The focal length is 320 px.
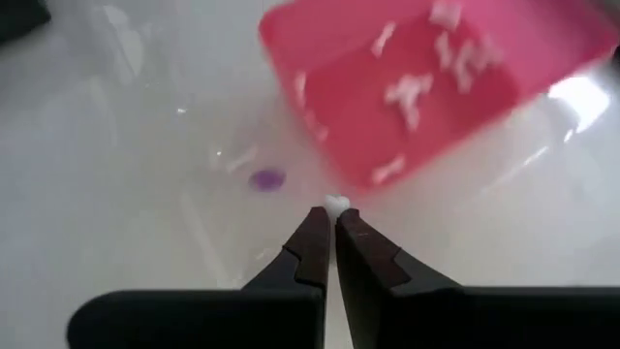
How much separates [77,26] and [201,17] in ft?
0.35

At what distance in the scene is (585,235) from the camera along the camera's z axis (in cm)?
21.7

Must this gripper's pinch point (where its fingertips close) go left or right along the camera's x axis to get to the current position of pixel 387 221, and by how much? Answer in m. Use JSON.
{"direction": "right", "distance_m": 0.044}

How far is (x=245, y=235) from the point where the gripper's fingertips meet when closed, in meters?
0.12

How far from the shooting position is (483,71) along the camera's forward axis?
246 mm

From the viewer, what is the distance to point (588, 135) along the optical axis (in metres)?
0.24

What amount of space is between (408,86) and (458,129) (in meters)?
0.05

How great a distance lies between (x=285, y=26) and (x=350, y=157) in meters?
0.10

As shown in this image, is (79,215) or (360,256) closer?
(360,256)

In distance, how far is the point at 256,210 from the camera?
0.22m

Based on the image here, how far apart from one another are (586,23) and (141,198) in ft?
1.01

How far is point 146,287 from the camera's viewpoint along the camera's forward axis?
0.21 m

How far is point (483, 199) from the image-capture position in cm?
22.4

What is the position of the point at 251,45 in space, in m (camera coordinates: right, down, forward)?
(-0.047, -0.105, 0.260)

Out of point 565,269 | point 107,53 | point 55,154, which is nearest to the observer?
point 565,269

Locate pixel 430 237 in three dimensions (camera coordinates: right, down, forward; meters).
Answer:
(0.084, 0.045, 0.218)

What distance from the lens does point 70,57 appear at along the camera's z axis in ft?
0.85

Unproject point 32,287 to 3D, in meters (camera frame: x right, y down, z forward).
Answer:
(-0.186, 0.077, 0.212)

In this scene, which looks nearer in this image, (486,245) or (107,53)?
(486,245)

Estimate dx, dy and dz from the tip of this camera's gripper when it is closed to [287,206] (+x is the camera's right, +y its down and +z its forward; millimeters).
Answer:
(-26, 5, 115)

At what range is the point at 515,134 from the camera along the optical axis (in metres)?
0.24

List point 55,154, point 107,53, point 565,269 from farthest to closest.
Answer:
point 107,53 → point 55,154 → point 565,269

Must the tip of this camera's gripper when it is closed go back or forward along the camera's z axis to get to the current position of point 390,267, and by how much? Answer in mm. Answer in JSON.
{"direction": "back", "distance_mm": 42}

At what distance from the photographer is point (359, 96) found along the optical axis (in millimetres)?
243

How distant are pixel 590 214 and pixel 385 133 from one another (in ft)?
0.51

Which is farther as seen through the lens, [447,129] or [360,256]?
[447,129]

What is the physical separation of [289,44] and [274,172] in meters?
0.09
